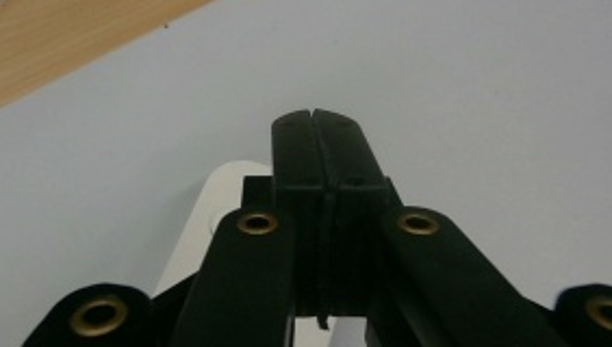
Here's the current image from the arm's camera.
Please tell me the depth of the spot at (519,159) as seen from the camera. A rough figure will do.
Answer:
10 in
Let me know the depth of the spot at (27,68). A rough figure will do.
Answer:
11 in
How far off is the spot at (545,81) from whoever took this picture? A rough figure will do.
Answer:
11 in
How far does the camera sit from the spot at (387,131)? A rough figure will do.
Answer:
10 in
What's the length of the vector from the spot at (545,81) to the spot at (27,68)? A rough figure will do.
Answer:
12 in
How far is the spot at (228,220) from me, looking through this camera? A rough figure will do.
Answer:
3 in
how far between the spot at (196,254) and the spot at (519,159)
A rough figure will do.
Answer:
7 in
I need to know: is the spot at (70,274) over 6 in from the camera?
Answer:
yep
